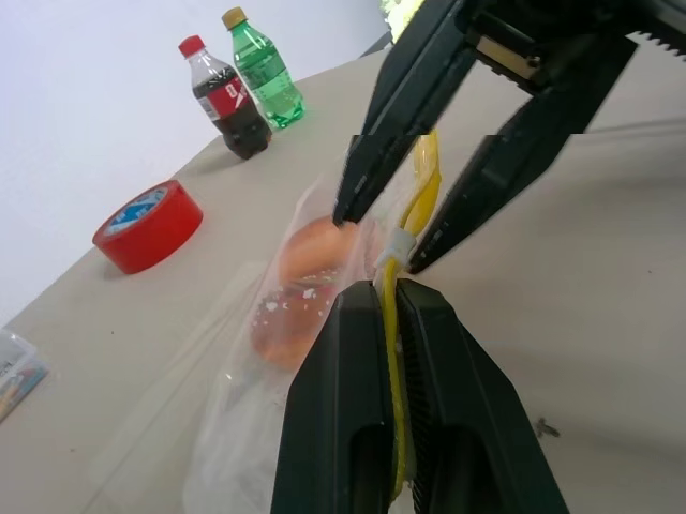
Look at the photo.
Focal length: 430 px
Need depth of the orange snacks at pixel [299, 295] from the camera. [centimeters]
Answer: about 24.5 cm
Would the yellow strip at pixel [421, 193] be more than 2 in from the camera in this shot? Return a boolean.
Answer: true
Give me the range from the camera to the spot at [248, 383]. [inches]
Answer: about 9.0 in
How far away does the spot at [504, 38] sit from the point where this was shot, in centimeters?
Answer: about 11.5 cm
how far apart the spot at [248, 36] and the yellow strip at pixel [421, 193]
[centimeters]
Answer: about 50.9 cm
